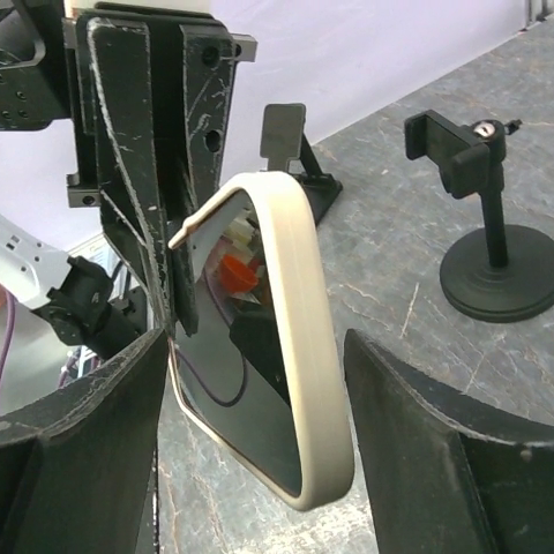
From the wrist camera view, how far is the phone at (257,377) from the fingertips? About 3.6 cm
